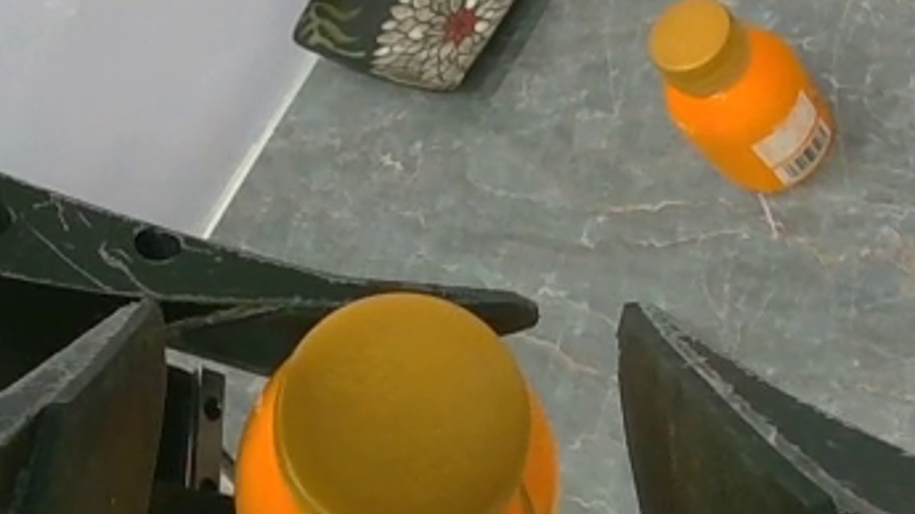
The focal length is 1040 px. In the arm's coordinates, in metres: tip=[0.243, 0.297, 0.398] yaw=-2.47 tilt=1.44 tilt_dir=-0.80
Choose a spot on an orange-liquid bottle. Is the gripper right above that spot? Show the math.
Orange-liquid bottle: at (396, 470)
Spot straight below the gripper: (458, 361)
Offset right in the image ≈ -0.010 m
Offset up in the image ≈ -0.015 m
Image right, in the arm's axes = (cos(yaw), sin(yaw)) = (cos(-2.47), sin(-2.47)) = (-0.783, -0.622)
Image up, in the arm's axes = (-sin(yaw), cos(yaw)) = (0.622, -0.783)
Move = offset right × image right + offset up × image up = -0.010 × (-0.783, -0.622) + (-0.015) × (0.622, -0.783) = (-0.001, 0.018) m
New position = tip + move = (0.243, 0.297) + (-0.001, 0.018) = (0.242, 0.315) m
Length of the move = √((-0.001)² + 0.018²) = 0.018 m
Lined up (within 0.02 m)? 0.018 < 0.02, so yes
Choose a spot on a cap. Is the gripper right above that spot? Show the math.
Cap: at (401, 398)
Spot straight below the gripper: (458, 361)
Offset right in the image ≈ -0.008 m
Offset up in the image ≈ -0.005 m
Image right, in the arm's axes = (cos(yaw), sin(yaw)) = (cos(-2.47), sin(-2.47)) = (-0.783, -0.622)
Image up, in the arm's axes = (-sin(yaw), cos(yaw)) = (0.622, -0.783)
Move = offset right × image right + offset up × image up = -0.008 × (-0.783, -0.622) + (-0.005) × (0.622, -0.783) = (0.003, 0.009) m
New position = tip + move = (0.243, 0.297) + (0.003, 0.009) = (0.246, 0.306) m
Length of the move = √(0.003² + 0.009²) = 0.009 m
Lined up (within 0.02 m)? 0.009 < 0.02, so yes
